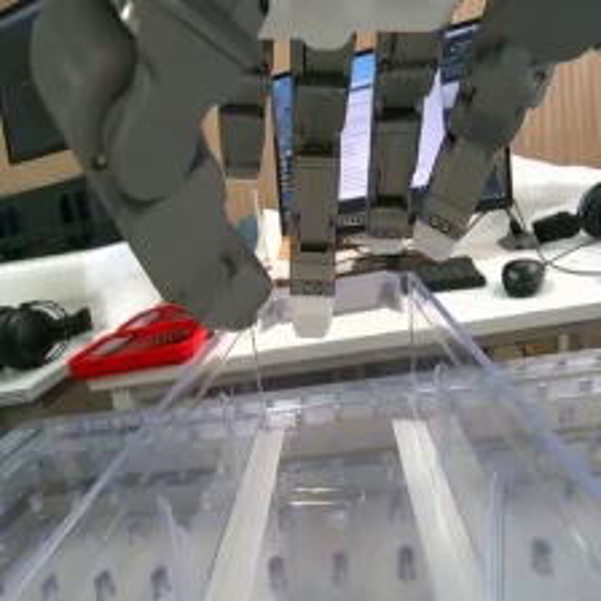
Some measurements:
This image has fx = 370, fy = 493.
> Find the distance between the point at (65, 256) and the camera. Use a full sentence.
The estimated depth of the point at (65, 256) from the camera is 0.880 metres.
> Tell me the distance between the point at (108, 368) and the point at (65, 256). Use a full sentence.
Going straight from the point at (108, 368) to the point at (65, 256) covers 0.454 metres.
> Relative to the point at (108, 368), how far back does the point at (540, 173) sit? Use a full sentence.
The depth gap between the point at (108, 368) and the farther point at (540, 173) is 0.310 metres.
